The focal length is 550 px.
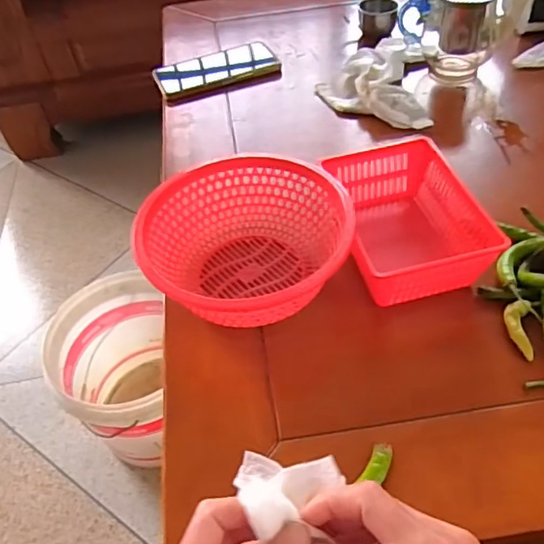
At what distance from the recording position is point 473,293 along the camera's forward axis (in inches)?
18.63

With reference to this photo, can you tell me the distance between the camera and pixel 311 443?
0.393 meters

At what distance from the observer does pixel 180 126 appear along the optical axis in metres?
0.686

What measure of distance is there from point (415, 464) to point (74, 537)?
73.2 cm

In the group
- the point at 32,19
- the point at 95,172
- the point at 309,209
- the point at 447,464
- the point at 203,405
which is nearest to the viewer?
the point at 447,464

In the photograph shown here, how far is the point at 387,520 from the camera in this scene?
0.860 feet

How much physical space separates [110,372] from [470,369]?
0.778m

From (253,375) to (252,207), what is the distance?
0.578 ft

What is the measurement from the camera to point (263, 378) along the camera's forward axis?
0.439m

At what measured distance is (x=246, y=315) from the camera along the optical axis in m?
0.424

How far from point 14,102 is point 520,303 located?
154.6cm

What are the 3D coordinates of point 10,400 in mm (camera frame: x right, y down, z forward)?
(-522, 255, 1086)

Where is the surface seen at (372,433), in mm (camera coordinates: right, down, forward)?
(73, 117, 396)

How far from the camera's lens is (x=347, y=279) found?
0.485m

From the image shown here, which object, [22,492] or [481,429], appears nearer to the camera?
[481,429]

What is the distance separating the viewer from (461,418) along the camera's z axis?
1.300ft

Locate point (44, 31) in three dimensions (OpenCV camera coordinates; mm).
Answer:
(-583, -616, 1401)

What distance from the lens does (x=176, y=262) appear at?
0.500 meters

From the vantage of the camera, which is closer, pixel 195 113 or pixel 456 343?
pixel 456 343

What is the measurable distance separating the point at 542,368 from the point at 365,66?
432 mm

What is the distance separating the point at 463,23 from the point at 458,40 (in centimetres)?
2.6

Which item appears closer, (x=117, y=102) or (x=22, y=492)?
(x=22, y=492)

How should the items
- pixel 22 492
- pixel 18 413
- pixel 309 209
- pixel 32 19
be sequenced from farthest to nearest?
pixel 32 19
pixel 18 413
pixel 22 492
pixel 309 209
